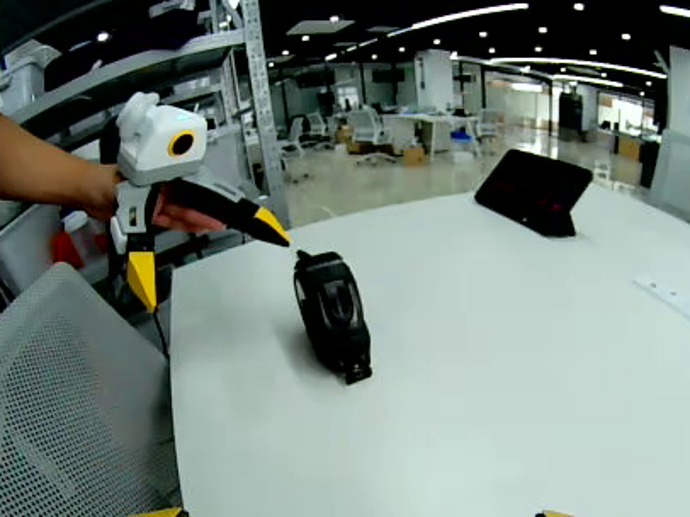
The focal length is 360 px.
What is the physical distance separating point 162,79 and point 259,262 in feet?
3.165

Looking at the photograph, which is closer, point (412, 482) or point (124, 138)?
point (412, 482)

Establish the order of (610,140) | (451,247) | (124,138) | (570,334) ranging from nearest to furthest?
(124,138) < (570,334) < (451,247) < (610,140)

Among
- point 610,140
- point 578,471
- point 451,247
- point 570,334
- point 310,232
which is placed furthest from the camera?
point 610,140

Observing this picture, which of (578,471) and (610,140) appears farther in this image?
(610,140)

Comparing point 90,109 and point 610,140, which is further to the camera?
point 610,140

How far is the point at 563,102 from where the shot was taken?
4.585 metres

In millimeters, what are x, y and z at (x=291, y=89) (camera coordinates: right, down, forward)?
(-835, -2689, 5173)

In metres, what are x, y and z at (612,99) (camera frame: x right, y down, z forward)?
(4.036, -2.813, 4.121)

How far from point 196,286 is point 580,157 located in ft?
16.657

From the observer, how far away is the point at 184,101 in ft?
5.688

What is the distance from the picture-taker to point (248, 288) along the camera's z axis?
448mm

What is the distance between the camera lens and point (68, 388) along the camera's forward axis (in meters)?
0.206

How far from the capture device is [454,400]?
246 mm

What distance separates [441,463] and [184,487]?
0.179m

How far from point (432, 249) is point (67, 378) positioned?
444 mm

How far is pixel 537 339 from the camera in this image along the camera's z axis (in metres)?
0.298

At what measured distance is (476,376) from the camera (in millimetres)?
265

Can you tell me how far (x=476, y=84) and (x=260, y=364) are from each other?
596.8 centimetres

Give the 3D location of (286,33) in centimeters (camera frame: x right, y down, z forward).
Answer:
(-80.0, -312.0, 416.8)

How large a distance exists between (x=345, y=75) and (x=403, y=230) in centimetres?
554.3

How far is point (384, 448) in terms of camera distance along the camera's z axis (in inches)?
8.46

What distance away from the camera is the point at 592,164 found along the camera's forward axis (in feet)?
12.453
